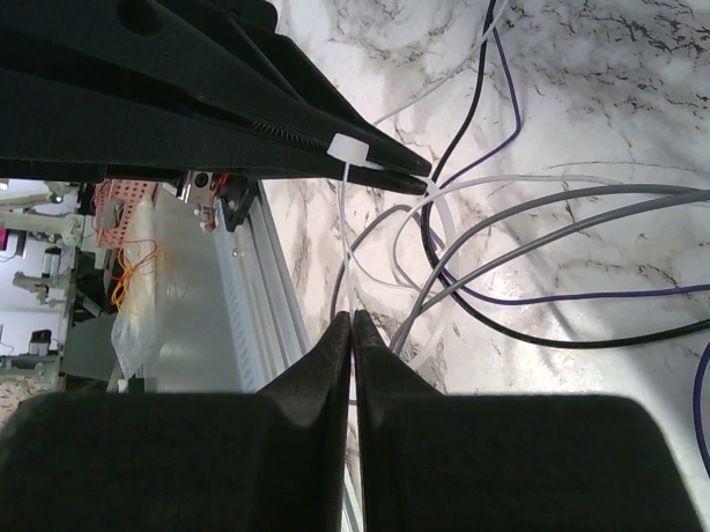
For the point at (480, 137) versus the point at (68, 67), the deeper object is the point at (480, 137).
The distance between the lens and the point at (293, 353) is 0.351 m.
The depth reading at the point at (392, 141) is 0.123 m.
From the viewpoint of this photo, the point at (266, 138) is 0.118 m away.
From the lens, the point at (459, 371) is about 0.214 m away.
